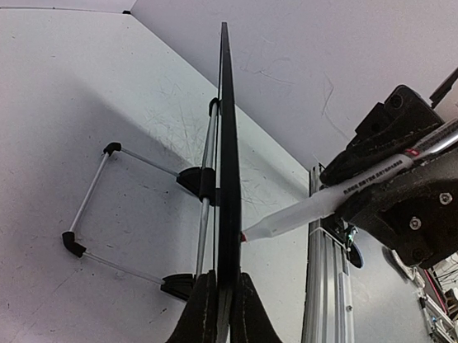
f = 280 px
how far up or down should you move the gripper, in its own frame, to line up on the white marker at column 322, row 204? 2.6 cm up
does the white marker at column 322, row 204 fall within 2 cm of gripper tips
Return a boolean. false
